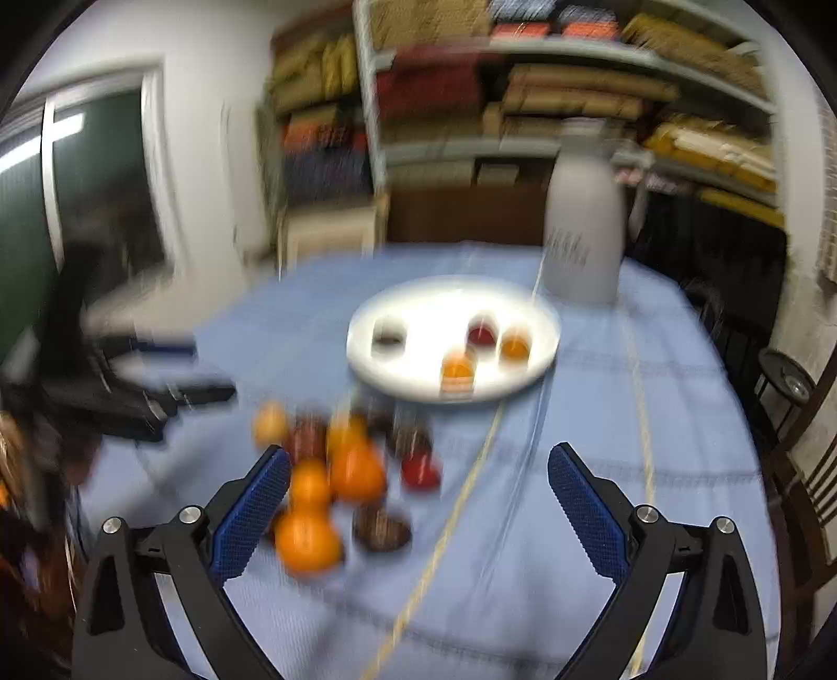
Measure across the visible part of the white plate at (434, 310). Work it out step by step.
Physical span ≈ 25.5 cm
Edges: (347, 339), (558, 339)
Span in pixels = 558 − 347 = 211 px
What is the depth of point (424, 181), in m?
1.249
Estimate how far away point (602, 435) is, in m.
0.264
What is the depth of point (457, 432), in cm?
29.5
